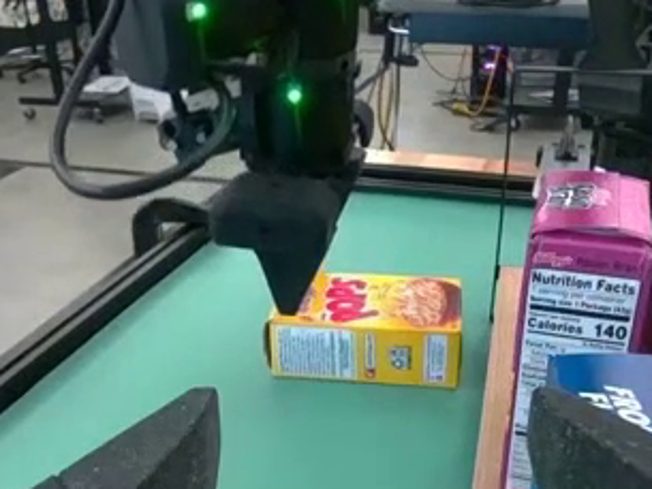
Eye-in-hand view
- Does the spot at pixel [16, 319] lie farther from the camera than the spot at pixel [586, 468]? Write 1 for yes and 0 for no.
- 1
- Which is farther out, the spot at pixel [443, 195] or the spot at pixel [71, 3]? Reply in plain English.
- Looks like the spot at pixel [71, 3].
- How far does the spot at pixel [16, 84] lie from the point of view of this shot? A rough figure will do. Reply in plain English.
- About 415 centimeters.
